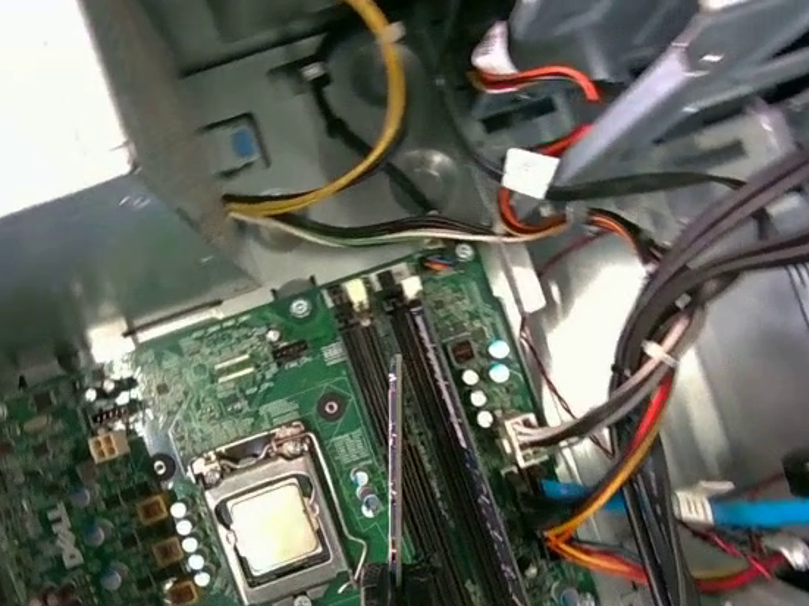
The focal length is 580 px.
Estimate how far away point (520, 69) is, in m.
0.19
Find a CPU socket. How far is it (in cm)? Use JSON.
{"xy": [269, 502], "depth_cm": 23.6}
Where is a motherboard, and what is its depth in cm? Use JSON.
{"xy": [181, 495], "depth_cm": 23.9}
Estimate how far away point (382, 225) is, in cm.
24.3
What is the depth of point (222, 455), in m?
0.24
